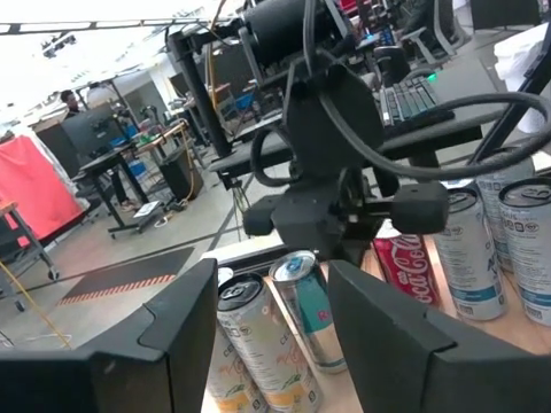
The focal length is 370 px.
Q1. Of two statements, 'the red can near (401, 248) is left of the centre' and 'the red can near (401, 248) is right of the centre', which is false, the first or the second?
A1. the first

Q2. Would the white can near (464, 246) be left of centre in a horizontally flipped copy of this image?
A2. yes

